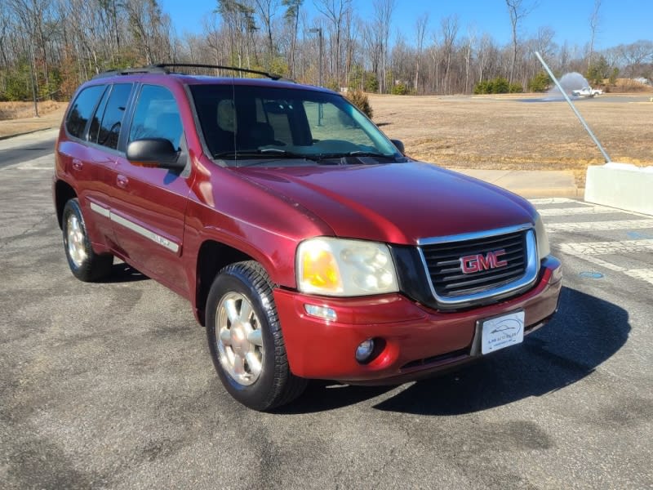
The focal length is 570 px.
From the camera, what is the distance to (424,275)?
8.63ft

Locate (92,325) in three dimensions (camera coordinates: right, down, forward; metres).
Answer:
(-1.77, 0.61, 4.32)

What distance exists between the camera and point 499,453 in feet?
9.05

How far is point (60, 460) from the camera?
2650 millimetres

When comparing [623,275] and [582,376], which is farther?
[623,275]

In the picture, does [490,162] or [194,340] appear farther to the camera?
[490,162]

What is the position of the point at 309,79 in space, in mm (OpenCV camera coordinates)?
(-1752, -17311, 59656)

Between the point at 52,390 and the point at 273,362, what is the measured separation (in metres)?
1.47

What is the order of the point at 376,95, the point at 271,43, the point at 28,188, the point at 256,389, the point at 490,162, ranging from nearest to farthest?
the point at 256,389, the point at 28,188, the point at 490,162, the point at 271,43, the point at 376,95

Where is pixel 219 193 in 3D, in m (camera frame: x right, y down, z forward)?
(-0.59, -0.29, 3.13)

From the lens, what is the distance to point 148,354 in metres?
3.83

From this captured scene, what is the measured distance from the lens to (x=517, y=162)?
14.9 metres

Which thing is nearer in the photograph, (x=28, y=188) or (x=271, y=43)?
(x=28, y=188)

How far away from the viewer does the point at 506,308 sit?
288 centimetres

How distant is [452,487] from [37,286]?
14.0 feet

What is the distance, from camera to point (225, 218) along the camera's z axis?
303cm

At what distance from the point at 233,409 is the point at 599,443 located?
190 centimetres

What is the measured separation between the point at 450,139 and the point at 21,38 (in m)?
66.5

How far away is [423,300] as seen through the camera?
2.62 meters

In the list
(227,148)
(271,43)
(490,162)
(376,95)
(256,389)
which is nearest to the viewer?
(256,389)

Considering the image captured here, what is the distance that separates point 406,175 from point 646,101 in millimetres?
56948

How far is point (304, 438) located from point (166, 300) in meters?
2.43

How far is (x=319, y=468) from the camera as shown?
263 centimetres
